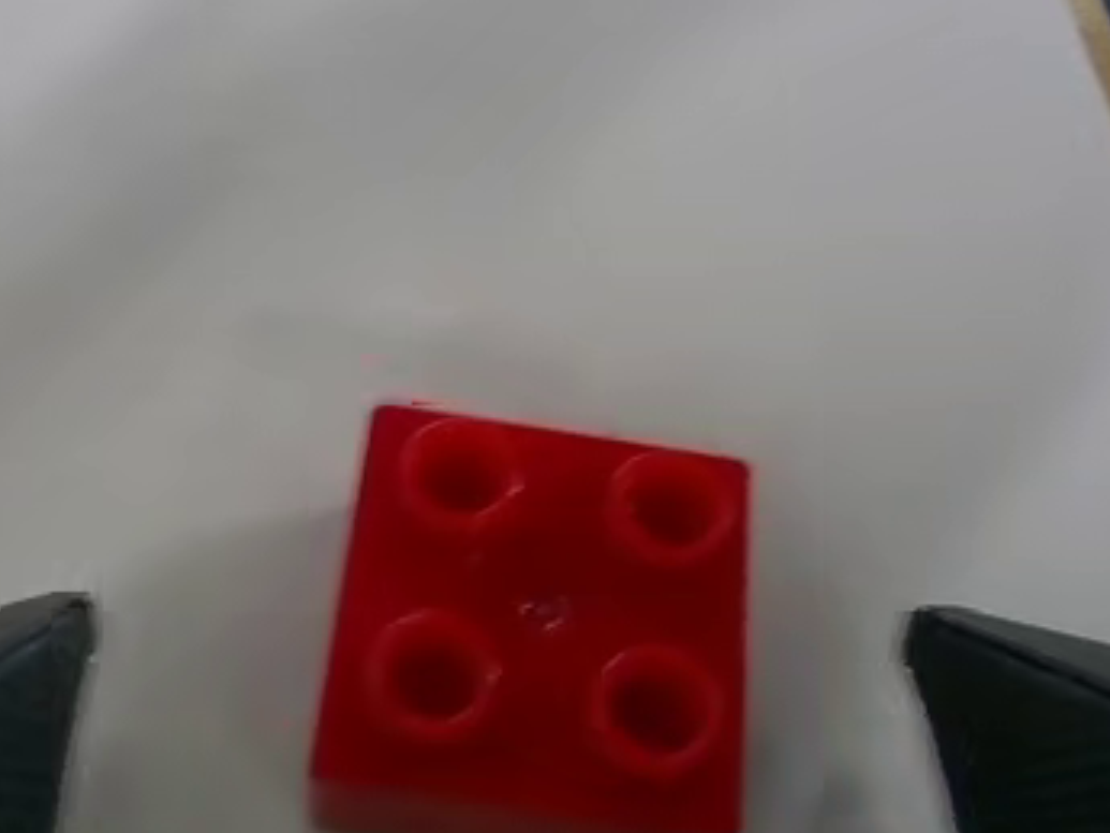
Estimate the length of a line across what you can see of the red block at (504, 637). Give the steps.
Real size ≈ 3.0 cm
Opposite edges: (336, 612), (743, 674)
Size in the image = √((743 − 336)² + (674 − 612)²) = 412 px
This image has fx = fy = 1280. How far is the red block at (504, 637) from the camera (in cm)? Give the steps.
Distance from the camera = focal length × real size / size in the image = 1280 × 3.0 / 412 = 9.3 cm
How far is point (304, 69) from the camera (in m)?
0.139
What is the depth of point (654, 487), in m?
0.099
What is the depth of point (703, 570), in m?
0.096
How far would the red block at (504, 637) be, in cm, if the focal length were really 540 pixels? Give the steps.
Distance from the camera = focal length × real size / size in the image = 540 × 3.0 / 412 = 3.9 cm
